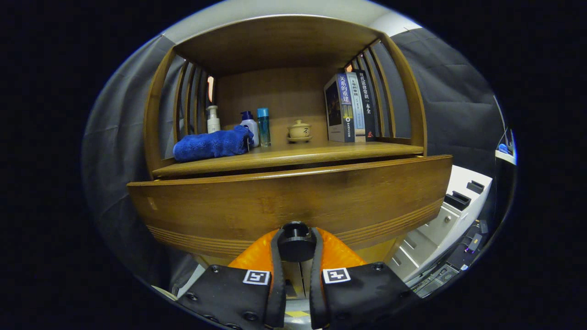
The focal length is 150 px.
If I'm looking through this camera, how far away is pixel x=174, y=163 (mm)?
Looks like 248 millimeters.

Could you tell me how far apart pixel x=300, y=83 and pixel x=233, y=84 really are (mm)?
282 millimeters or so.

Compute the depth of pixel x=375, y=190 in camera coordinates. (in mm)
Its depth is about 152 millimeters.

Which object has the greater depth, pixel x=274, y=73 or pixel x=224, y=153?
That's pixel x=274, y=73.

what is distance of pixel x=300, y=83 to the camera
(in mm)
It's about 498 millimeters away.

